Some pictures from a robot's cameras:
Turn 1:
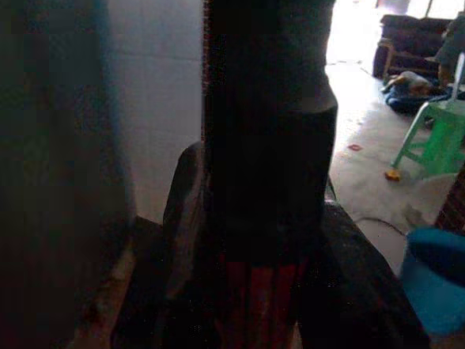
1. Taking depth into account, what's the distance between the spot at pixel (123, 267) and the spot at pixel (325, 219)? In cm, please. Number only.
109.7
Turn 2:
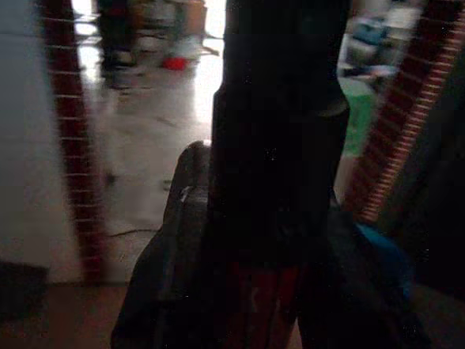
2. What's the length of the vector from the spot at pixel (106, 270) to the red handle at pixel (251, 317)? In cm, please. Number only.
97.5
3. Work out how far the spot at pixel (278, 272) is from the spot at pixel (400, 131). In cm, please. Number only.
92.9
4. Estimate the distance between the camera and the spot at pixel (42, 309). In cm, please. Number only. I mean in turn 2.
84.2
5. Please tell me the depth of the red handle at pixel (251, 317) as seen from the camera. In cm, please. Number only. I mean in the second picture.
7.0
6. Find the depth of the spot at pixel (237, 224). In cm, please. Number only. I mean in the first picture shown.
6.1
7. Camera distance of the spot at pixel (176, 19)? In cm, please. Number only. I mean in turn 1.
82.8
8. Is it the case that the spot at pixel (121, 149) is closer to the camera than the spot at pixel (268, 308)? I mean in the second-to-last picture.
nope
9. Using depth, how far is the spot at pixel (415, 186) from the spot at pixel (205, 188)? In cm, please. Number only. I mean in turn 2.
101.3
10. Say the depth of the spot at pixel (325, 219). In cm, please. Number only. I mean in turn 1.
6.8
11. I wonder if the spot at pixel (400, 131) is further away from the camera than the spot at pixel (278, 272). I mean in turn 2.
yep
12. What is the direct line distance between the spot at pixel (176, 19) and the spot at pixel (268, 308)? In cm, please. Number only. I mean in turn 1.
88.7
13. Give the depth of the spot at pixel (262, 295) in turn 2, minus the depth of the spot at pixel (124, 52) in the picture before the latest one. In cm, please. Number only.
-82.0
